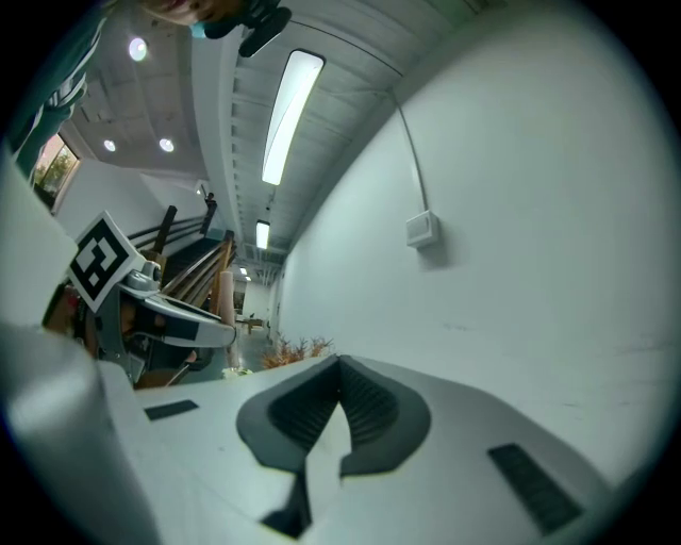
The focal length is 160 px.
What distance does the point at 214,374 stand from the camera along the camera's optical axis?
1.705 m

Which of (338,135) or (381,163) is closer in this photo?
(381,163)

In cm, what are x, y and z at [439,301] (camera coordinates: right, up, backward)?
(25.4, -6.4, -36.9)

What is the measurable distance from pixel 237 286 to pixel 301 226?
2.943 m

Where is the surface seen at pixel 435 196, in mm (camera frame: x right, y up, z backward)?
(291, 246, -419)

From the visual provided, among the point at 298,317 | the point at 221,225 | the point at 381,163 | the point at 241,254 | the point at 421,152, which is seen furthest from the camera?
the point at 221,225

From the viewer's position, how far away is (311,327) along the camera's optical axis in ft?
4.061

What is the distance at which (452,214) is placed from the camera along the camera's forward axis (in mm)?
364

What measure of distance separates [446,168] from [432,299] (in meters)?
0.400

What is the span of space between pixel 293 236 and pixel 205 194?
3.145 m

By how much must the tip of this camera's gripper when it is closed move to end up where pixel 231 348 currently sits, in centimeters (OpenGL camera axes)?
(-11.3, -2.6, -4.2)

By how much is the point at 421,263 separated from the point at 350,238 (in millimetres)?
508

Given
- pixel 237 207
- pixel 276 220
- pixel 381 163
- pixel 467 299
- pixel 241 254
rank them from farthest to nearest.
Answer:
pixel 241 254, pixel 276 220, pixel 237 207, pixel 381 163, pixel 467 299

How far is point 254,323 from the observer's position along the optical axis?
4225mm

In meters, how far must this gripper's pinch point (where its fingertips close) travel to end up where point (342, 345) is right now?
0.715

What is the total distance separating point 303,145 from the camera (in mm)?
1316

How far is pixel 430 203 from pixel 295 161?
5.560ft

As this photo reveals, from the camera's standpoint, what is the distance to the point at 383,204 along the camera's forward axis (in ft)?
2.149

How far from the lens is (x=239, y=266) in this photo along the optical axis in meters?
3.900

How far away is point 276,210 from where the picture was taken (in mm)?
2467

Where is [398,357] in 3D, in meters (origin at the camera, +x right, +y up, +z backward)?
(0.178, -0.247, -0.448)

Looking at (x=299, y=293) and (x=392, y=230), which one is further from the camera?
(x=299, y=293)

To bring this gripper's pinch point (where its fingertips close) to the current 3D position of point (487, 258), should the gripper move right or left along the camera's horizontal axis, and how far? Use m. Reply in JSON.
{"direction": "right", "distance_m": 0.327}

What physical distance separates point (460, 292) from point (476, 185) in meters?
0.276

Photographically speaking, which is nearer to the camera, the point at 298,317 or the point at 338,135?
the point at 338,135

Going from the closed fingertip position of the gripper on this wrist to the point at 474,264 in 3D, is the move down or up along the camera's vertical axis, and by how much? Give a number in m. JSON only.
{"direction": "up", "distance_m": 0.081}

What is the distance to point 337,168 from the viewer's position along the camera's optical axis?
4.600 feet
